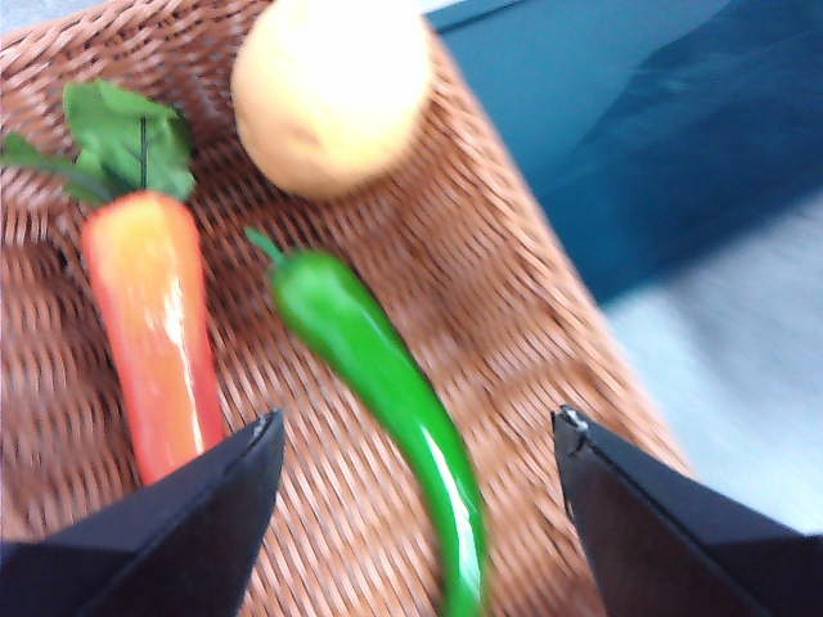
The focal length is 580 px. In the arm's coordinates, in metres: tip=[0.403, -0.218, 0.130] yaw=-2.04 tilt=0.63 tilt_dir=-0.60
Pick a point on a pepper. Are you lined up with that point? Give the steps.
Pepper: at (387, 374)
Where the gripper would land if lowered vertically: (400, 443)
Error right in the picture: about -0.005 m
Error up in the picture: about 0.023 m
Picture right, in the arm's axes = (cos(yaw), sin(yaw)) = (cos(-2.04), sin(-2.04)) = (-0.452, -0.892)
Picture up, in the arm's axes = (-sin(yaw), cos(yaw)) = (0.892, -0.452)
Move = error right * picture right + error up * picture up = -0.005 * (-0.452, -0.892) + 0.023 * (0.892, -0.452) = (0.023, -0.006) m
New position = tip + move = (0.403, -0.218) + (0.023, -0.006) = (0.426, -0.224) m
Distance to move = sqrt(0.023^2 + (-0.006)^2) = 0.024 m
Lined up (within 0.02 m)? 0.024 >= 0.02, so no
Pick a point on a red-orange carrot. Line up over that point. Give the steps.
Red-orange carrot: at (149, 329)
Where the gripper would land if lowered vertically: (400, 443)
Error right in the picture: about -0.087 m
Error up in the picture: about 0.038 m
Picture right, in the arm's axes = (cos(yaw), sin(yaw)) = (cos(-2.04), sin(-2.04)) = (-0.452, -0.892)
Picture up, in the arm's axes = (-sin(yaw), cos(yaw)) = (0.892, -0.452)
Move = error right * picture right + error up * picture up = -0.087 * (-0.452, -0.892) + 0.038 * (0.892, -0.452) = (0.073, 0.060) m
New position = tip + move = (0.403, -0.218) + (0.073, 0.060) = (0.476, -0.158) m
Distance to move = sqrt(0.073^2 + 0.060^2) = 0.094 m
Lined up before moving (within 0.02 m)? 0.094 >= 0.02, so no
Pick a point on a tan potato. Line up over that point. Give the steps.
Tan potato: at (332, 91)
Where the gripper would land if lowered vertically: (400, 443)
Error right in the picture: about -0.025 m
Error up in the picture: about 0.109 m
Picture right, in the arm's axes = (cos(yaw), sin(yaw)) = (cos(-2.04), sin(-2.04)) = (-0.452, -0.892)
Picture up, in the arm's axes = (-sin(yaw), cos(yaw)) = (0.892, -0.452)
Move = error right * picture right + error up * picture up = -0.025 * (-0.452, -0.892) + 0.109 * (0.892, -0.452) = (0.109, -0.027) m
New position = tip + move = (0.403, -0.218) + (0.109, -0.027) = (0.512, -0.245) m
Distance to move = sqrt(0.109^2 + (-0.027)^2) = 0.112 m
Lined up before moving (within 0.02 m)? 0.112 >= 0.02, so no
